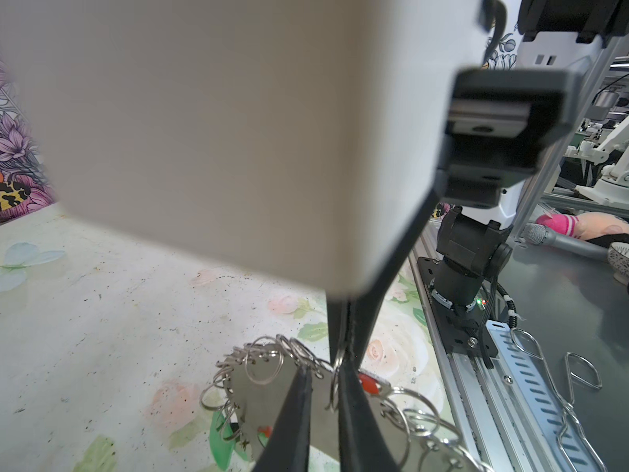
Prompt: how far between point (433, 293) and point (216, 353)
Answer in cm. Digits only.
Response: 31.9

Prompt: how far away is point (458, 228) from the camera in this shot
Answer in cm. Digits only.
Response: 33.8

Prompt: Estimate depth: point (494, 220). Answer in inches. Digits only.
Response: 12.7

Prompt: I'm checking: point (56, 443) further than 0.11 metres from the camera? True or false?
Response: True

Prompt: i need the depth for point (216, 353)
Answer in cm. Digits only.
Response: 31.5

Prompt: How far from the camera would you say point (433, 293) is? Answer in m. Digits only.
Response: 0.413

